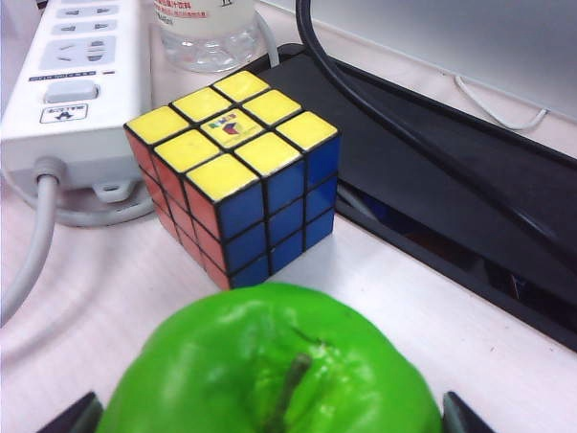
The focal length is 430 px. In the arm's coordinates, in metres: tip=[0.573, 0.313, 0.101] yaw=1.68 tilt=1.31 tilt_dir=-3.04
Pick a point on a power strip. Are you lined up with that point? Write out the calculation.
Power strip: at (83, 81)
Going straight down, the gripper lands at: (271, 398)
Error right in the image: about -0.098 m
Error up in the image: about 0.146 m
Image right, in the arm's axes = (cos(yaw), sin(yaw)) = (cos(1.68), sin(1.68)) = (-0.109, 0.994)
Image up, in the arm's axes = (-sin(yaw), cos(yaw)) = (-0.994, -0.109)
Move = error right * image right + error up * image up = -0.098 * (-0.109, 0.994) + 0.146 * (-0.994, -0.109) = (-0.134, -0.113) m
New position = tip + move = (0.573, 0.313) + (-0.134, -0.113) = (0.439, 0.200) m
Distance to move = sqrt((-0.134)^2 + (-0.113)^2) = 0.175 m
Lined up (within 0.02 m)? 0.175 >= 0.02, so no
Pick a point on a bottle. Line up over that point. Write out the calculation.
Bottle: at (209, 35)
Going straight down, the gripper lands at: (271, 398)
Error right in the image: about -0.059 m
Error up in the image: about 0.232 m
Image right, in the arm's axes = (cos(yaw), sin(yaw)) = (cos(1.68), sin(1.68)) = (-0.109, 0.994)
Image up, in the arm's axes = (-sin(yaw), cos(yaw)) = (-0.994, -0.109)
Move = error right * image right + error up * image up = -0.059 * (-0.109, 0.994) + 0.232 * (-0.994, -0.109) = (-0.224, -0.084) m
New position = tip + move = (0.573, 0.313) + (-0.224, -0.084) = (0.349, 0.229) m
Distance to move = sqrt((-0.224)^2 + (-0.084)^2) = 0.239 m
Lined up to begin with (within 0.02 m)? 0.239 >= 0.02, so no
